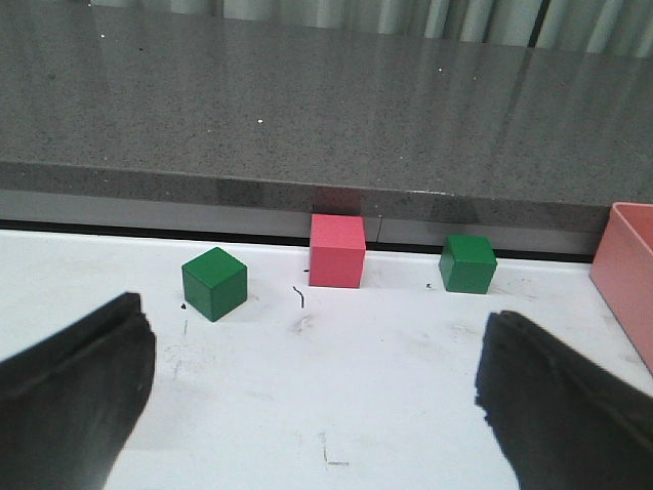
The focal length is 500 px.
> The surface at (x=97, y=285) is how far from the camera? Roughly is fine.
Approximately 55 centimeters.
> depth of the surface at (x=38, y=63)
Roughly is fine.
Approximately 77 centimeters.
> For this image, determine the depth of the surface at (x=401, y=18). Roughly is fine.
Approximately 107 centimeters.
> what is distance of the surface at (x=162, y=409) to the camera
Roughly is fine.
Approximately 44 centimeters.
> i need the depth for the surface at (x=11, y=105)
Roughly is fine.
Approximately 65 centimeters.
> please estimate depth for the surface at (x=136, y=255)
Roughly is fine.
Approximately 59 centimeters.
